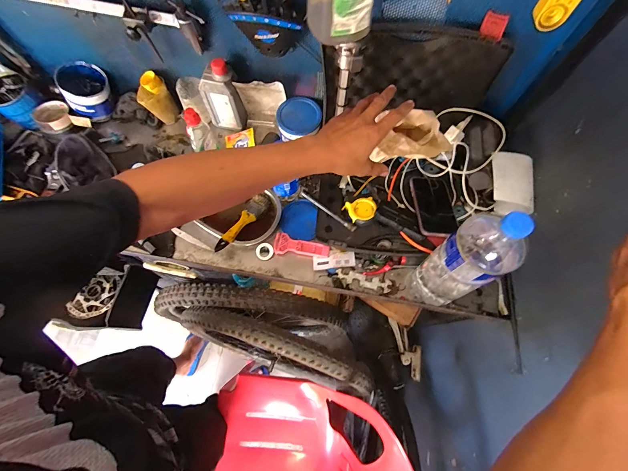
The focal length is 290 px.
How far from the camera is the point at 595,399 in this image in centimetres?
24.7

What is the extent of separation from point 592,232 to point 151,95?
2.995ft

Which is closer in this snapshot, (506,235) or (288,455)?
(506,235)

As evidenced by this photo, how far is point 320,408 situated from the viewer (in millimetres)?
884

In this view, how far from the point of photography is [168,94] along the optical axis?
0.697 metres

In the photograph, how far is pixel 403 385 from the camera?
1106 millimetres

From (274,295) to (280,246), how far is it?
0.224 meters

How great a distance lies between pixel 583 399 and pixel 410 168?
51.0 cm

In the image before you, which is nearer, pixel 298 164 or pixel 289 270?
pixel 298 164

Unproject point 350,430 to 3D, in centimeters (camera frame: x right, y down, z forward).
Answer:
(15.0, 80.4, 119.7)

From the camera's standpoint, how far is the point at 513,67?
1.759 feet

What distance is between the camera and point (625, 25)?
0.424 meters

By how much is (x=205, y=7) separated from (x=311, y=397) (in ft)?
3.343

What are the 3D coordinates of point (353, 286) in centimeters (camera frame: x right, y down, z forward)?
(8.2, 10.8, 61.2)

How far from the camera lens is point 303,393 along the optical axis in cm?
91.4

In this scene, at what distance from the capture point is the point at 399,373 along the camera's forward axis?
1.148m

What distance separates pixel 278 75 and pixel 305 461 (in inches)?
41.40

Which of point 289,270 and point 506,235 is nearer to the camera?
point 506,235

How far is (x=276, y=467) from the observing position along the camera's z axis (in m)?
0.859

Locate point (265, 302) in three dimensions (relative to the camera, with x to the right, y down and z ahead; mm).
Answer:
(-130, 182, 781)

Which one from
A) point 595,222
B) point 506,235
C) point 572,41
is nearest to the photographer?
point 506,235

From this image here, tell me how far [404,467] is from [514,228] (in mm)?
546

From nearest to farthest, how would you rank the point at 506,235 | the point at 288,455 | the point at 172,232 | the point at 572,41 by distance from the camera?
1. the point at 506,235
2. the point at 572,41
3. the point at 172,232
4. the point at 288,455
